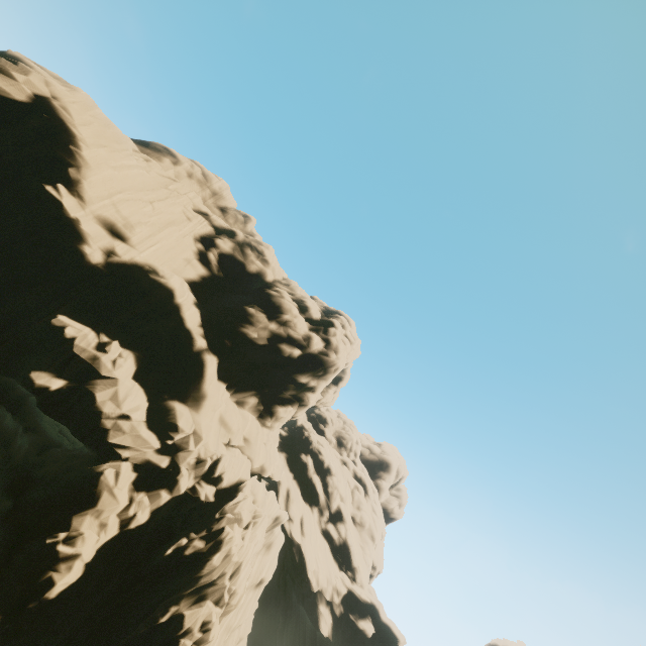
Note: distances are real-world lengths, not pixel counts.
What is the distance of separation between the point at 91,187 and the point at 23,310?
8.92m

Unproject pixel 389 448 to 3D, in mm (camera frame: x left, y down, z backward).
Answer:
(-16170, 30736, -79000)

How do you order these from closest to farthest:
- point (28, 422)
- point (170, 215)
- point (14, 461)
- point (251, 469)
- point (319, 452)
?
point (14, 461)
point (28, 422)
point (251, 469)
point (170, 215)
point (319, 452)

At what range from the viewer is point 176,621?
1802 centimetres

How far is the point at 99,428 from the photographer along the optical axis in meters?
17.3

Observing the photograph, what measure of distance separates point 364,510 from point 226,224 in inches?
1720

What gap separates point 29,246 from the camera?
1966cm

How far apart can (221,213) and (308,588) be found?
4211cm

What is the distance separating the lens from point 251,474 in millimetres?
24500

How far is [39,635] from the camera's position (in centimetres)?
1391

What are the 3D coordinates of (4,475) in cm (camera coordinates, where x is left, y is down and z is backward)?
(1474, 708, -1495)

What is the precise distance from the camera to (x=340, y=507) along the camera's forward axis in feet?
145

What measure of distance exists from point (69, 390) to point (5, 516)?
594 cm

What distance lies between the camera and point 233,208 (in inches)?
1618

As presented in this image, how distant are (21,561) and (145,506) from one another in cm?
484

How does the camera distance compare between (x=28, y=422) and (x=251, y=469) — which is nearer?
(x=28, y=422)

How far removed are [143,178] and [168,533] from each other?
25621 mm

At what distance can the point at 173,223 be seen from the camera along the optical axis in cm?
2848

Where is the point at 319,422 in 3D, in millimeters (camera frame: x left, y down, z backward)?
(645, 18151, -58969)

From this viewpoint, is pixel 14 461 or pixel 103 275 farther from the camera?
pixel 103 275

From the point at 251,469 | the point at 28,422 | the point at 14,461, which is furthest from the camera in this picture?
the point at 251,469

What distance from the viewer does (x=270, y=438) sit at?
2719 cm

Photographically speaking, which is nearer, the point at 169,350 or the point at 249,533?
the point at 249,533
